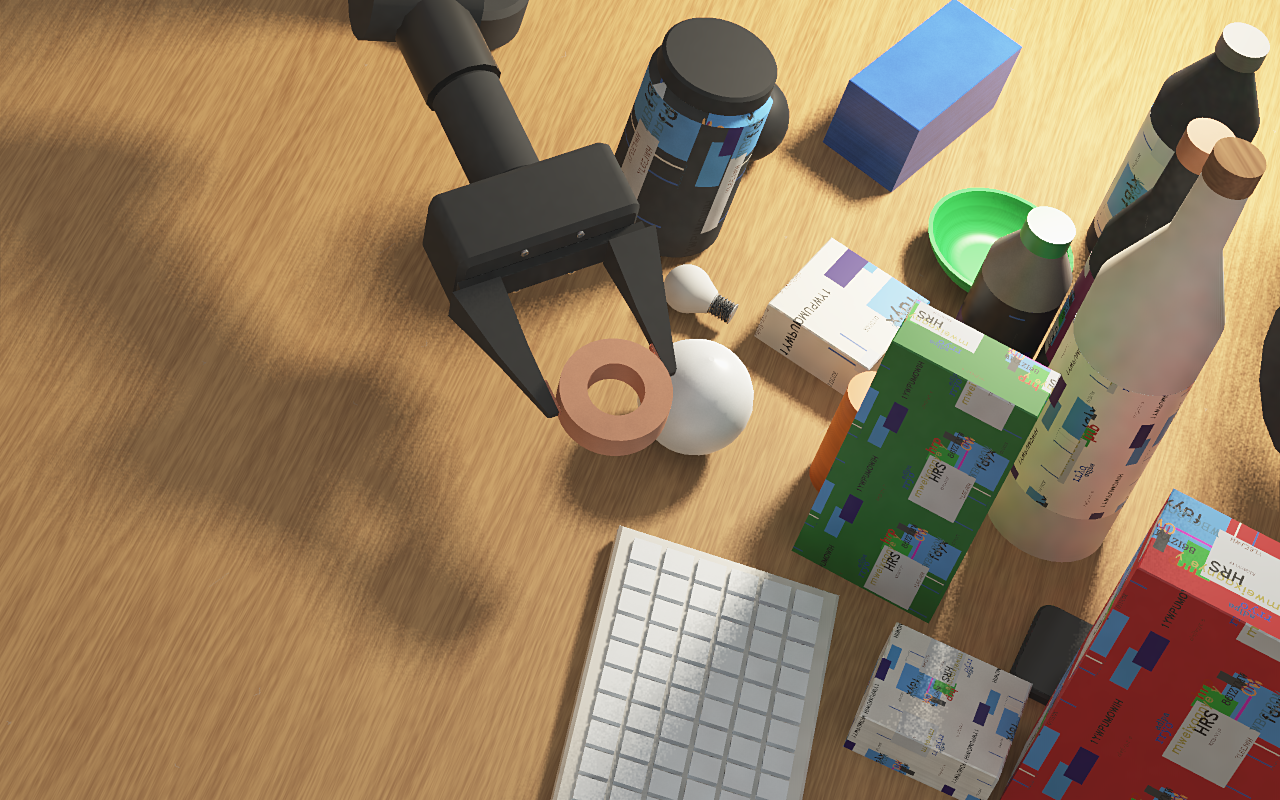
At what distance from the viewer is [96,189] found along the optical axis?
2123 millimetres

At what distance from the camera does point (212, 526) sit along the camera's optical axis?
1983 millimetres

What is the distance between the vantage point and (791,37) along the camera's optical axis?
7.799ft

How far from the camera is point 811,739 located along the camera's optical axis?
6.497ft

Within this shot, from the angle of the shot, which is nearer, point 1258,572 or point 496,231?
point 1258,572

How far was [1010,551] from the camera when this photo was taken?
212.9 cm

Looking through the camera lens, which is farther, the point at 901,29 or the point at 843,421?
the point at 901,29

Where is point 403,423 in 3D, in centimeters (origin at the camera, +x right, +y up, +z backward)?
(-13.4, -1.3, -206.8)

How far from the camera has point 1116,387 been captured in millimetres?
2026

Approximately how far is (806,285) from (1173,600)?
1.352 ft

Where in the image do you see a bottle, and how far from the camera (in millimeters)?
(1022,282), 2151 millimeters

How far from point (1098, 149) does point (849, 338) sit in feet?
1.013

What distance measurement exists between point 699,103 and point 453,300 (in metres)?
0.206

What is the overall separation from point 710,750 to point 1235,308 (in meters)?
0.558

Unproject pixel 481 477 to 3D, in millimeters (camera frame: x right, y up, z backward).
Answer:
(-89, -44, -2058)

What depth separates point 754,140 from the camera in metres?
2.156

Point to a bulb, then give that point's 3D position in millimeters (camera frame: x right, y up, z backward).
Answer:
(696, 293), at (33, 63, -2166)

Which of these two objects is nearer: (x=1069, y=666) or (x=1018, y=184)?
(x=1069, y=666)

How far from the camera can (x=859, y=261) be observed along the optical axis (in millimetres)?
2211
